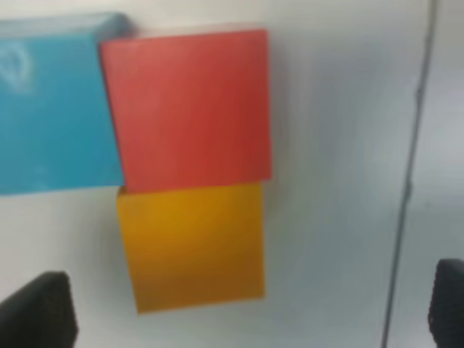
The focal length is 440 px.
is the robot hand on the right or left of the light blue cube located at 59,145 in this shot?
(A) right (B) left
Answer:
A
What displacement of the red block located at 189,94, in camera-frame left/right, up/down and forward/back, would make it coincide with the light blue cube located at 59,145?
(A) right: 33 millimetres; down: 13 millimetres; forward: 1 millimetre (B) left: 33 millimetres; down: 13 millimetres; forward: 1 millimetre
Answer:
B
